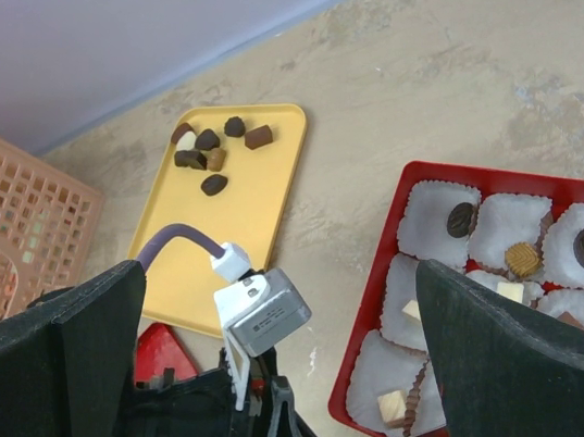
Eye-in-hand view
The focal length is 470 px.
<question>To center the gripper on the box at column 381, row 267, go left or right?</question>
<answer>right</answer>
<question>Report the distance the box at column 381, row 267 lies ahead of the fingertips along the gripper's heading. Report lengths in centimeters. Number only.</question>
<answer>16.9</answer>
